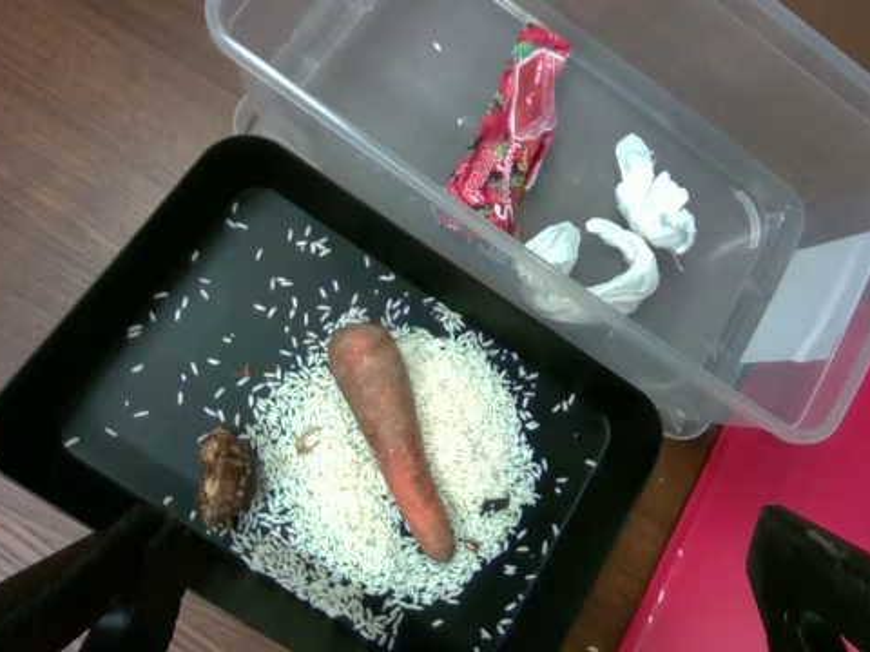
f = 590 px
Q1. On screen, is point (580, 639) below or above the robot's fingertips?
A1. below

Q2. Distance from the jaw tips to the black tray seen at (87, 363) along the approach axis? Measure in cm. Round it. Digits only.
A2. 18

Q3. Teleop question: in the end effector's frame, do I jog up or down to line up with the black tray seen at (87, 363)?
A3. down

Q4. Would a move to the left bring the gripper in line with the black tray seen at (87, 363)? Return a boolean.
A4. true

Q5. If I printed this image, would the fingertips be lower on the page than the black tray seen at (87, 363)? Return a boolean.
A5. true

